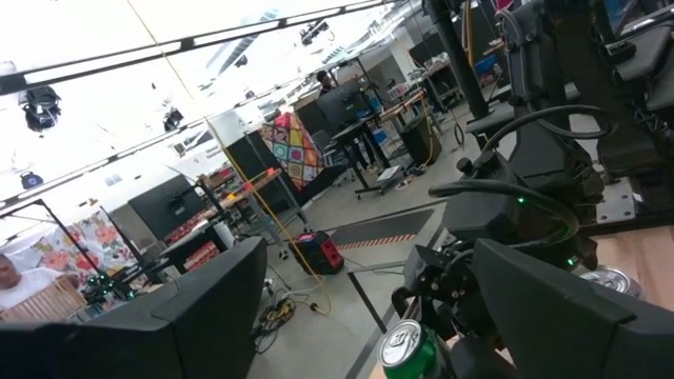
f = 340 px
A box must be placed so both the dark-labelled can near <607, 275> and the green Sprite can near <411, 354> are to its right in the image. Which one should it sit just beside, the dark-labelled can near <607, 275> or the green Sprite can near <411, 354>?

the green Sprite can

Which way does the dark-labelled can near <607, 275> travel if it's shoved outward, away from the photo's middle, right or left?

right

